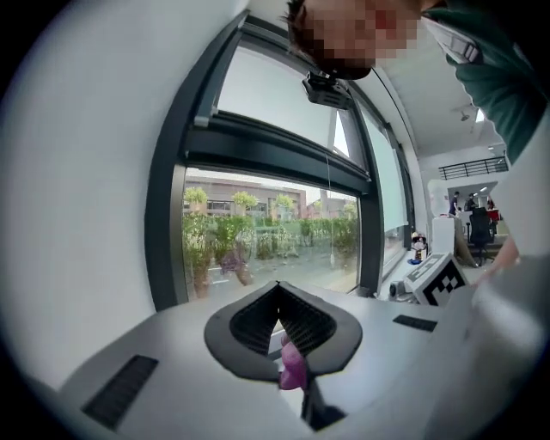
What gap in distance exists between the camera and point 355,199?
72.5 cm

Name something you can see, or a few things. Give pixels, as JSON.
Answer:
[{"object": "purple scrap", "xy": [292, 369]}]

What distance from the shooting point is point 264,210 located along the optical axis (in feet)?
1.394

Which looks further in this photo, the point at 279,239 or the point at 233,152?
the point at 279,239

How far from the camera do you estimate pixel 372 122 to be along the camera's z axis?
1.252m

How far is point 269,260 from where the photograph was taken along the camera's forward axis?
431 mm

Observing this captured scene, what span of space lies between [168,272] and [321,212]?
22.16 inches

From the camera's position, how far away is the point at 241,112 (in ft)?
1.655

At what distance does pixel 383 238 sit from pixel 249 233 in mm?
744

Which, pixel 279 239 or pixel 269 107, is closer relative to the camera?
pixel 279 239

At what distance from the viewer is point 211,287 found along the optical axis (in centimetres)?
33.3

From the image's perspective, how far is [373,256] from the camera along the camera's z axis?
2.104ft

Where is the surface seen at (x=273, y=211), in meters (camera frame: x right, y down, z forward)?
(-0.012, -0.026, 0.443)

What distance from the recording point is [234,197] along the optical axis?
0.373 metres

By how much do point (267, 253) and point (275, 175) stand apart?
0.261 meters

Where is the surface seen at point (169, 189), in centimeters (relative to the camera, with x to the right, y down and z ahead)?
(-18.1, -5.1, 18.0)

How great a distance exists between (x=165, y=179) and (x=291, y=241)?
41.8cm

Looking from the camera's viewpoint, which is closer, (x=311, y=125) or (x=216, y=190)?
(x=216, y=190)
